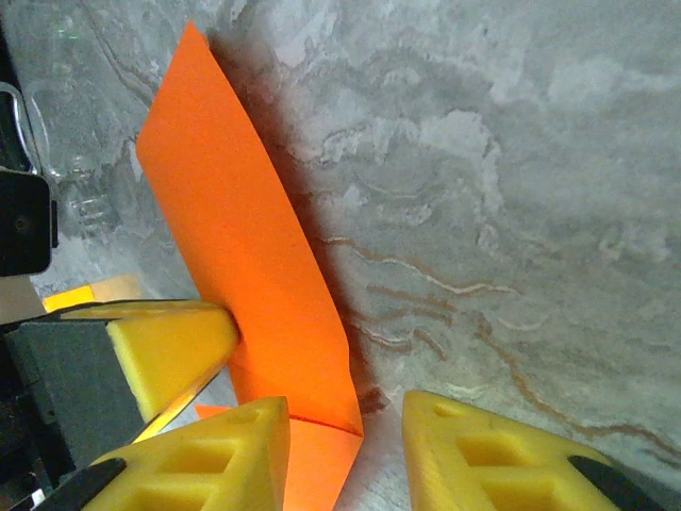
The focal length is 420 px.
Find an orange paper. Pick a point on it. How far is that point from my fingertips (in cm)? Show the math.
Where the fingertips would meet: at (346, 413), depth ≈ 9.3 cm
Orange paper: at (218, 191), depth ≈ 12.6 cm
Ahead = object depth − fingertip depth = 12.6 − 9.3 = 3.3 cm
Right of the fingertips ≈ -3.8 cm
Down from the fingertips ≈ -5.5 cm
Distance = √(ahead² + right² + down²) = √(3.3² + (-3.8)² + (-5.5)²) = 7.5 cm
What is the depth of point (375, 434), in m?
0.110
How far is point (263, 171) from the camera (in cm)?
10.6
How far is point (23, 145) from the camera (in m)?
0.390
